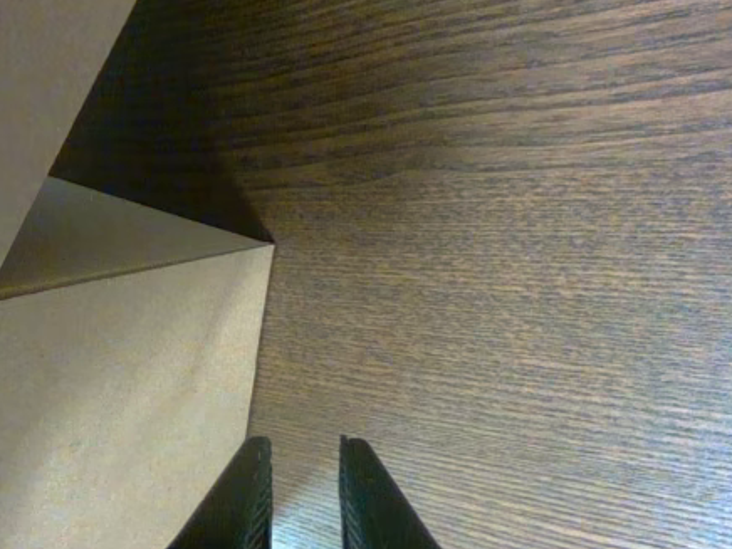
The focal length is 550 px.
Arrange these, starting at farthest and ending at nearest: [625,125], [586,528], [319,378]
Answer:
[319,378] > [586,528] > [625,125]

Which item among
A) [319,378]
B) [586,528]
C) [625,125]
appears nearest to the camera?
[625,125]

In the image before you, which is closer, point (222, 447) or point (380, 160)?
point (380, 160)

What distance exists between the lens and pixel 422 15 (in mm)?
149

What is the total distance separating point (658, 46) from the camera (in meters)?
0.129

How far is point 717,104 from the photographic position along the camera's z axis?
0.416 feet

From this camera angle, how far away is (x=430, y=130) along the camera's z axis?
15.4 cm

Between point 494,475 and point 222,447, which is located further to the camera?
point 222,447

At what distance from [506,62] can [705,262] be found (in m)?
0.067

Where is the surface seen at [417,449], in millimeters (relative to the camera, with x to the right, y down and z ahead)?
(15, 54, 172)

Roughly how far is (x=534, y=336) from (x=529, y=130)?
0.054 metres

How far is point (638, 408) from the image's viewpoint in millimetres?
144

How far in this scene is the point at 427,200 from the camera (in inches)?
6.21

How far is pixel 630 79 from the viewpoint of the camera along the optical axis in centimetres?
13.3

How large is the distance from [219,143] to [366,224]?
6.2 cm

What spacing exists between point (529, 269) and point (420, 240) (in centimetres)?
3.1

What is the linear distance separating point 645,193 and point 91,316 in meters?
0.133

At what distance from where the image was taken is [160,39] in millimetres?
188

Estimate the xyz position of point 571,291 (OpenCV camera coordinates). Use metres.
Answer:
(0.052, 0.004, 0.146)

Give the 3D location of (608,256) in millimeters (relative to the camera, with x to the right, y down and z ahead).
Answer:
(59, -5, 141)

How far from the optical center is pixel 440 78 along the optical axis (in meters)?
0.150
